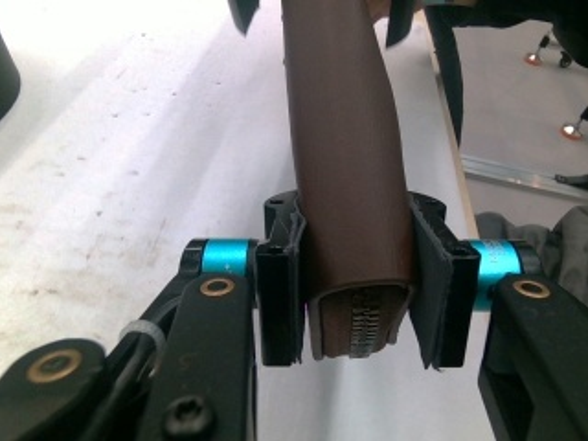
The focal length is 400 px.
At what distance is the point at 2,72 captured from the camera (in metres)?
0.247

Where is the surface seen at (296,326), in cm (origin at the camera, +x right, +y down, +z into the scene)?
(0.1, 2.3, 8.7)

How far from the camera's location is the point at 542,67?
192.9 cm

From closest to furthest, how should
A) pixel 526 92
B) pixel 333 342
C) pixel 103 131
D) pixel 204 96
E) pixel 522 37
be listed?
pixel 333 342 → pixel 103 131 → pixel 204 96 → pixel 526 92 → pixel 522 37

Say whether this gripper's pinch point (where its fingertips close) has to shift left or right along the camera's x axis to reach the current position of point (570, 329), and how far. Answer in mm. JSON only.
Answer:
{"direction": "right", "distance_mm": 28}

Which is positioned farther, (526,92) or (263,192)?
(526,92)

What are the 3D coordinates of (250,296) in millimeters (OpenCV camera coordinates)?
(-8, 14, 73)

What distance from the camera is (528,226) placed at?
36.8 centimetres

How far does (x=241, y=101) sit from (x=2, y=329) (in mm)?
190

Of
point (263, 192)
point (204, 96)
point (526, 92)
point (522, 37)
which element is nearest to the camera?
point (263, 192)

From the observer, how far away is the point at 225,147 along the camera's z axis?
250 millimetres

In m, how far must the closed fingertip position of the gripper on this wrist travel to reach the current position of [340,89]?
0.045

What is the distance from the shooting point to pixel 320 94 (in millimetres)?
115

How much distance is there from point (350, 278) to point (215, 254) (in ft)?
0.100

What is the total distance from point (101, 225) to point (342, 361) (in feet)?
0.445

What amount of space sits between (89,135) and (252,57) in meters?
0.141

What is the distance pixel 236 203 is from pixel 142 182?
0.176ft

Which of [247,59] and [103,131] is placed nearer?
[103,131]

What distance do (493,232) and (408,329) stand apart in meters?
0.221

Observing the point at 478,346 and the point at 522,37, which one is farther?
the point at 522,37

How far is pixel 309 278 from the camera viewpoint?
0.095m

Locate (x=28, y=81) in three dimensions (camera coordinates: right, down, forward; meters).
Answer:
(-0.178, -0.093, 0.276)

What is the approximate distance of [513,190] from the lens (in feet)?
4.370

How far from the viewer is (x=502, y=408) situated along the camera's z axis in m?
0.070

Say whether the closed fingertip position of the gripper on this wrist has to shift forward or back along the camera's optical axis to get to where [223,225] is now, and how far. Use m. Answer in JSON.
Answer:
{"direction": "forward", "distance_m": 0.099}

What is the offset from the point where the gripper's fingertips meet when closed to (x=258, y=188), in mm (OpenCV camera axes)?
(-36, -26, 118)

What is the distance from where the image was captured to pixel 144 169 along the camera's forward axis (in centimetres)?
23.3
